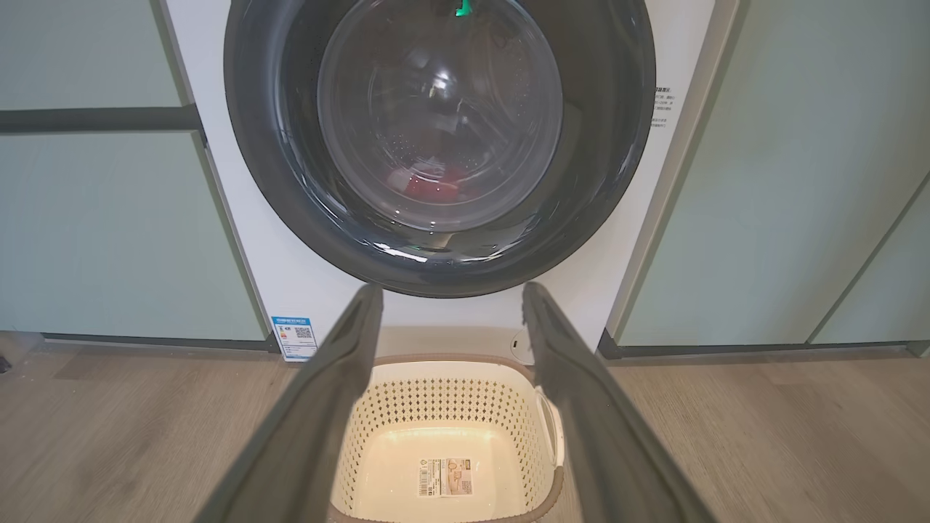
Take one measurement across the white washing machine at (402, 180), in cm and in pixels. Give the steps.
Physical size ≈ 59.0 cm
Endpoints: (219, 180), (656, 180)
Size in pixels = 656 - 219 = 437 px
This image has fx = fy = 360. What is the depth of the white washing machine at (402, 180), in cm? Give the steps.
Depth = focal length × physical size / size in pixels = 360 × 59.0 / 437 = 48.6 cm
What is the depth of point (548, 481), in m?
0.41
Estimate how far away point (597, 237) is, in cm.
53.2
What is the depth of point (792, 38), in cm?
39.2
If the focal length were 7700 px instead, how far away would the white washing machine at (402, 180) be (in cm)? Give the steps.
Depth = focal length × physical size / size in pixels = 7700 × 59.0 / 437 = 1039.6 cm
